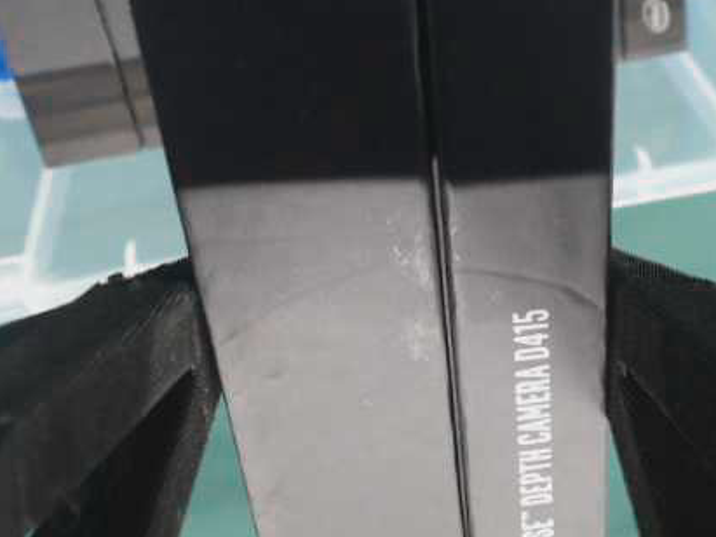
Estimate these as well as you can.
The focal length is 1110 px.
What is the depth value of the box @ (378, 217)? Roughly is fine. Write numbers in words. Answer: fourteen centimetres
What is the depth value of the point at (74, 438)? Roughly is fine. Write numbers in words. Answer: eleven centimetres
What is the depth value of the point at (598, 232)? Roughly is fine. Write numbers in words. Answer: fourteen centimetres
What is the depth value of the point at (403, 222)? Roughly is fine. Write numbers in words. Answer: fourteen centimetres
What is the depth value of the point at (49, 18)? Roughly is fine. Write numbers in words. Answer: thirty-three centimetres
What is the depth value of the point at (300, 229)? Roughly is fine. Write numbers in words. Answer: fourteen centimetres
